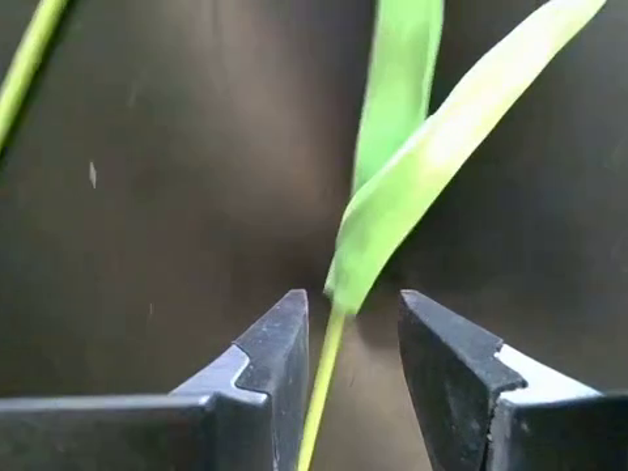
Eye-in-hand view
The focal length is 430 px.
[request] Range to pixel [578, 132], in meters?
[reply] about 0.106 meters
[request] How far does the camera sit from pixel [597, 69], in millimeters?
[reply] about 104 millimeters
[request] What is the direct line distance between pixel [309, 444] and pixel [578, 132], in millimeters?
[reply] about 115 millimeters
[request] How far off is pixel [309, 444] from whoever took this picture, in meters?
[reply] about 0.128 meters
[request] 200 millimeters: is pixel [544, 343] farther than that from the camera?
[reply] no
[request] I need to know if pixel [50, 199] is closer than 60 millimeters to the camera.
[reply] no
